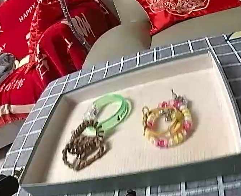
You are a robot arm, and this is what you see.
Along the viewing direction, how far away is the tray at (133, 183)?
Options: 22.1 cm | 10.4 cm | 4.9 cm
22.1 cm
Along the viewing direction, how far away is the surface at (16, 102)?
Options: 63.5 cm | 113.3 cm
113.3 cm
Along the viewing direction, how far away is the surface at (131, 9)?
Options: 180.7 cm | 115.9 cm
115.9 cm
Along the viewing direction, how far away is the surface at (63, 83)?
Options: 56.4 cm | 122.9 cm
56.4 cm
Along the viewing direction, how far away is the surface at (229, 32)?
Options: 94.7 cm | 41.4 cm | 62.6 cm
62.6 cm
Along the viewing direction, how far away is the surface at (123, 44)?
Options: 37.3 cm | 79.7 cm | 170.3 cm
79.7 cm
